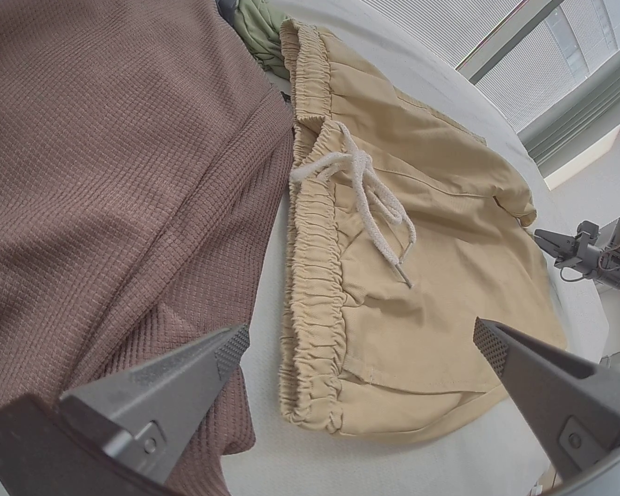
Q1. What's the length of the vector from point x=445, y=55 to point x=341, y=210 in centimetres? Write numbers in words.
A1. One hundred fifty-three centimetres

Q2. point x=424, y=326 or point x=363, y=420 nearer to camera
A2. Point x=363, y=420

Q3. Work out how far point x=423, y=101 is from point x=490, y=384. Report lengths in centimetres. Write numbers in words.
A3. Forty-five centimetres

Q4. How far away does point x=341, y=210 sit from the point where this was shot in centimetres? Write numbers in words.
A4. Sixteen centimetres

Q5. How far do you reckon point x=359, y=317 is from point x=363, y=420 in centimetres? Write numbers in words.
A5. Five centimetres

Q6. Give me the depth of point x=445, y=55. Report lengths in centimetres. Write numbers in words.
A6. Ninety-seven centimetres

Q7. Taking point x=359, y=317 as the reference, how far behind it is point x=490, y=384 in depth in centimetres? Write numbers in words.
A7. Four centimetres

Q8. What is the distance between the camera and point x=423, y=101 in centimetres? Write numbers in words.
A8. Thirty-six centimetres

